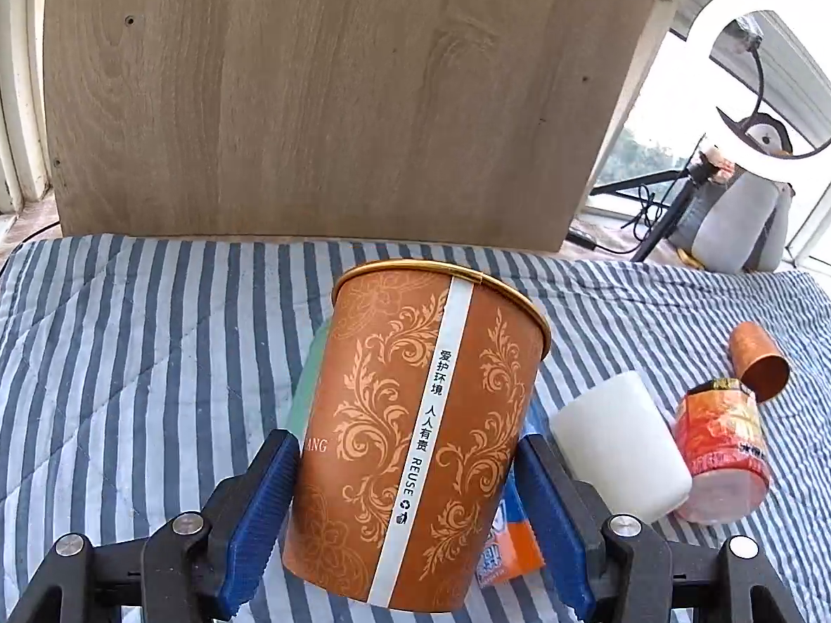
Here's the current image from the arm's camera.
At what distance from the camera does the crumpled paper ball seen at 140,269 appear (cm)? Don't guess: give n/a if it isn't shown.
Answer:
n/a
How wide must the gripper open to fit around the orange paper cup seen at 416,441 (cm)? Don't guess: give n/a if it isn't shown.
Answer:
around 5.3 cm
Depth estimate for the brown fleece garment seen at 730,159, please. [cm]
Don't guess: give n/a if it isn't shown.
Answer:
n/a
Find a striped bed cover. Give the pixel, then the depth in cm. Don't guess: give n/a if it isn't shown.
Answer:
124,378, 23.9 cm
